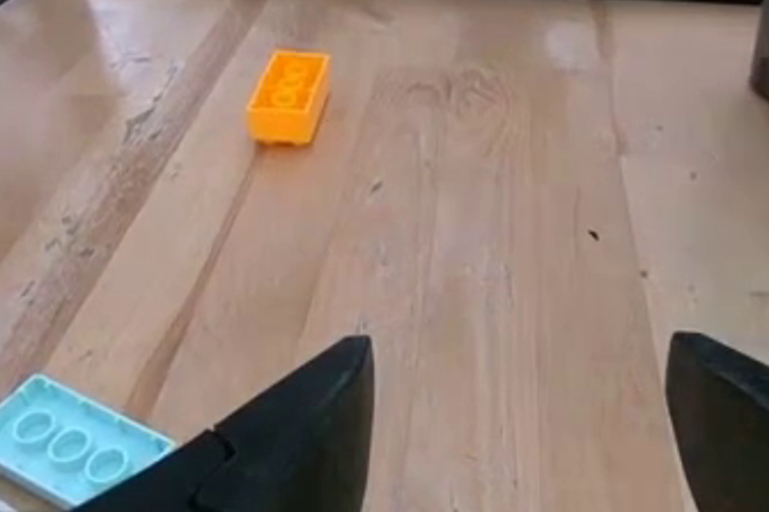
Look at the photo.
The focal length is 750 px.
To line the hand up with the light-blue block at <58, 439>, how far left or right, and how far up or down in millimeters? -> left: 139 millimetres and down: 92 millimetres
How big is the sideways gap from the hand to the orange block at <288, 104>, and which way in millimeters? -> left: 94 millimetres
I'd like the distance from the camera to the orange block at <288, 104>. In millimeters, please. -> about 389 millimetres
how far ahead along the gripper direction is the light-blue block at <58, 439>
In millimeters, please. -> about 109 millimetres
